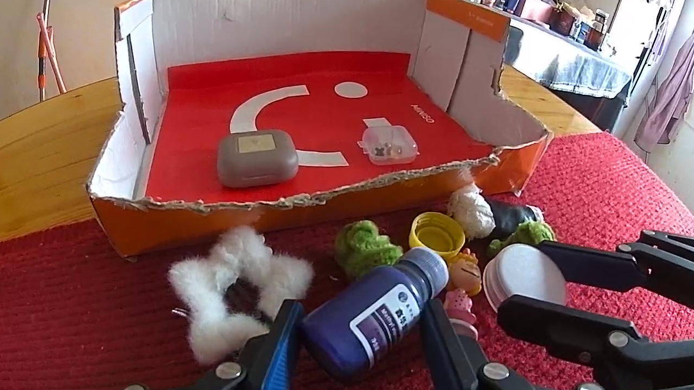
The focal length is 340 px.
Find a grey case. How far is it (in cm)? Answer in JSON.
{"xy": [257, 159], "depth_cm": 18.6}
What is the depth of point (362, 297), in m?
0.102
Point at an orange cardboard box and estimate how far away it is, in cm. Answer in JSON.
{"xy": [187, 227], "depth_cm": 13.9}
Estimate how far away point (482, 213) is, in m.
0.181
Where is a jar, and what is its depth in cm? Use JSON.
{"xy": [524, 276], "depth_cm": 12.6}
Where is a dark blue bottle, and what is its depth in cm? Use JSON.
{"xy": [377, 315], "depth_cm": 9.7}
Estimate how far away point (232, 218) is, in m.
0.140
